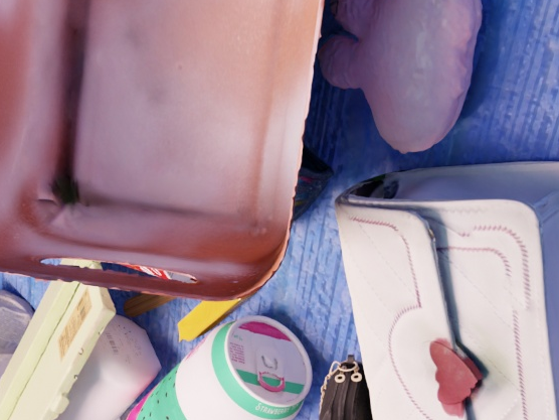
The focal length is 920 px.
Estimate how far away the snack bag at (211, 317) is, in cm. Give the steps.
Opposite edges: (188, 341), (245, 296)
Real size ≈ 5.7 cm
Apparent size = √((245 − 188)² + (341 − 296)²) = 73 px
Distance = focal length × real size / apparent size = 920 × 5.7 / 73 = 71.8 cm
